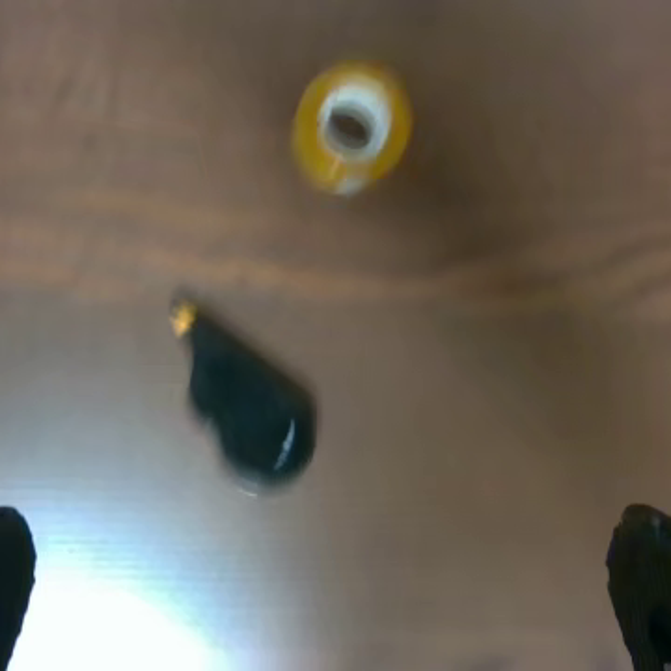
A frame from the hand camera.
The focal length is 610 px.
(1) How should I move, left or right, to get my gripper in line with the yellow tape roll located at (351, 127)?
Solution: right
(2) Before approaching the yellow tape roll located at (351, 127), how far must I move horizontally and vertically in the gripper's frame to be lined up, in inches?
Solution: right 0.7 in, up 1.5 in
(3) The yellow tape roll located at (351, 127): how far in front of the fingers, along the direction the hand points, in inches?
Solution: 9.8 in
